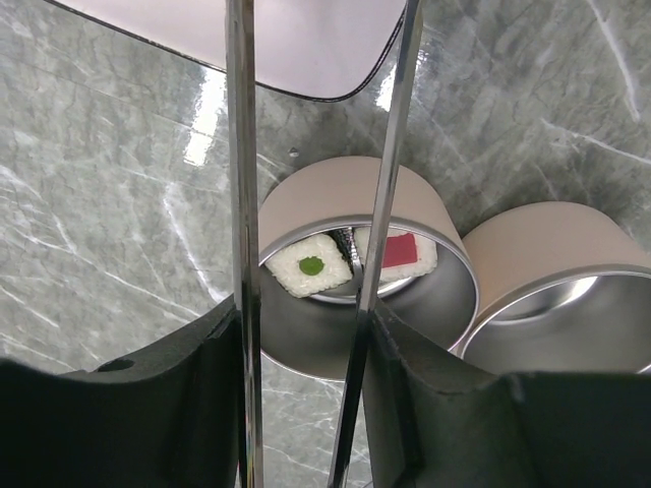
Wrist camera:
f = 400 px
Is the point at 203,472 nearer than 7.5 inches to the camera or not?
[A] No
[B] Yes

[B]

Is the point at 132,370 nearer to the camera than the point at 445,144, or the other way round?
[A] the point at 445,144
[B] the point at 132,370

[B]

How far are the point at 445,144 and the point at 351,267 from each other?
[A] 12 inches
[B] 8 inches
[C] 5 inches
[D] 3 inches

[D]

